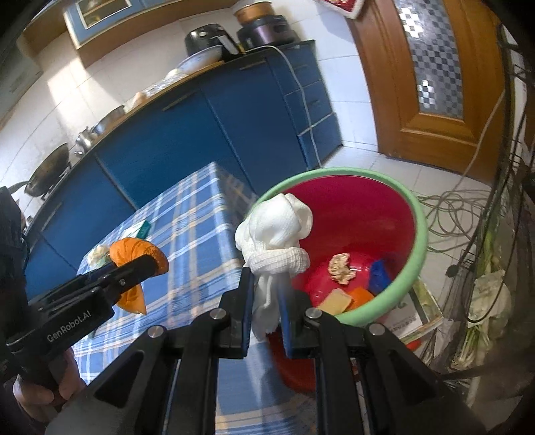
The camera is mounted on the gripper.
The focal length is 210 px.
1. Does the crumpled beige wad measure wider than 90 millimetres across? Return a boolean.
false
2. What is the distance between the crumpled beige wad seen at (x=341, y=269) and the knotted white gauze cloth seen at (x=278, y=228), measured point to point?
347 millimetres
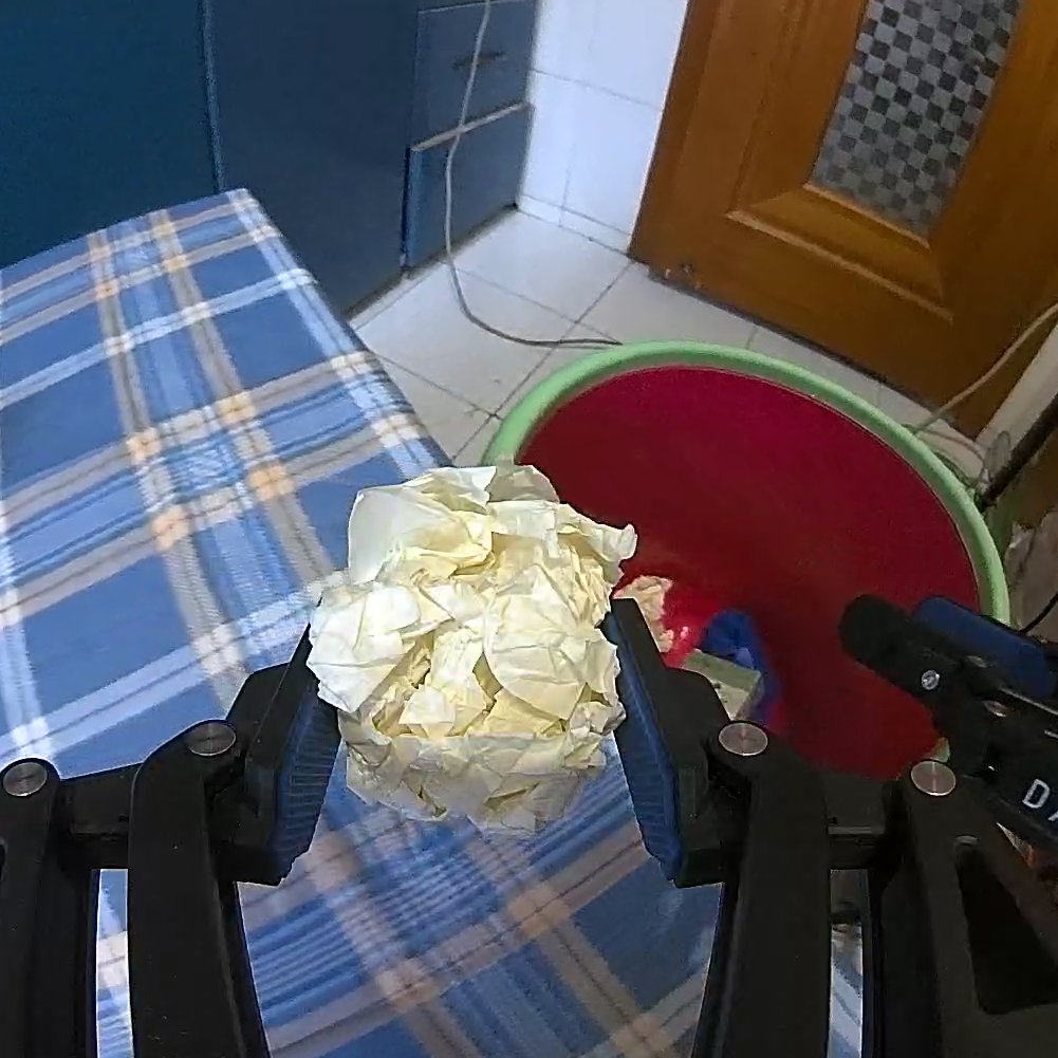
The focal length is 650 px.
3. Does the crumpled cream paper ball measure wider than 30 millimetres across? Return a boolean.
true
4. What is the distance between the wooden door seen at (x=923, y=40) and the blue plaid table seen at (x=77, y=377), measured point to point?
1173 millimetres
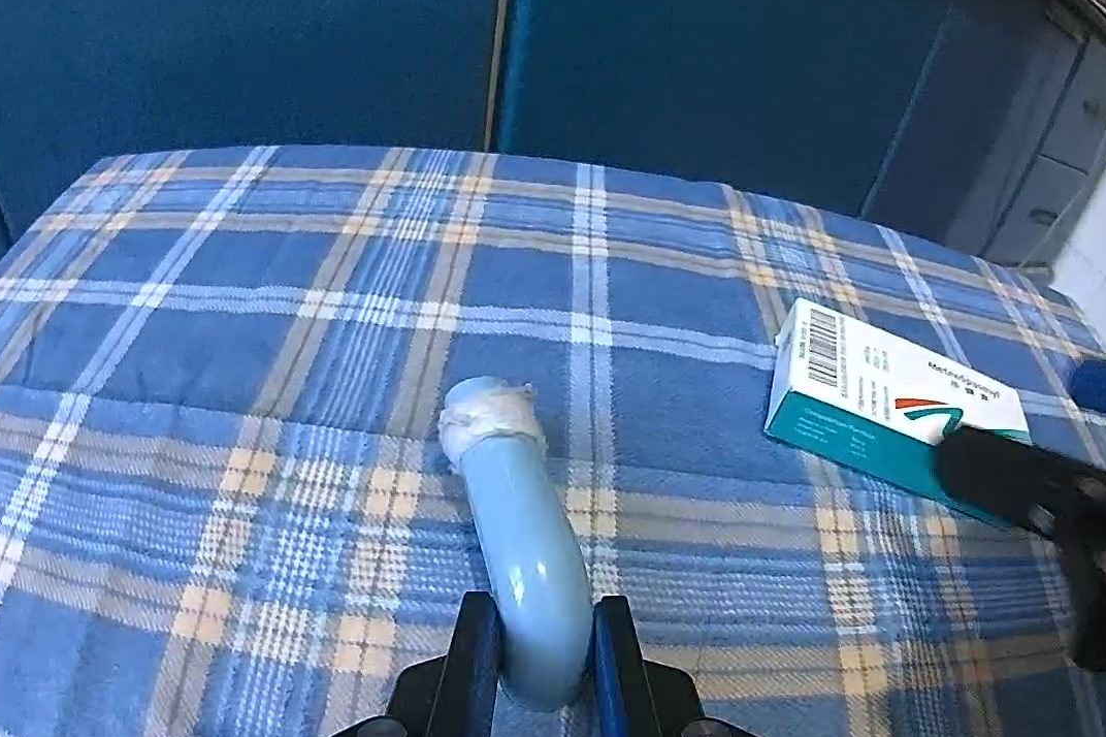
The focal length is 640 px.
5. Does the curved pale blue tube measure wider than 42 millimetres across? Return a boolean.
false
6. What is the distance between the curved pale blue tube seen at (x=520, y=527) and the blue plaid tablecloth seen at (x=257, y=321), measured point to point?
117 millimetres
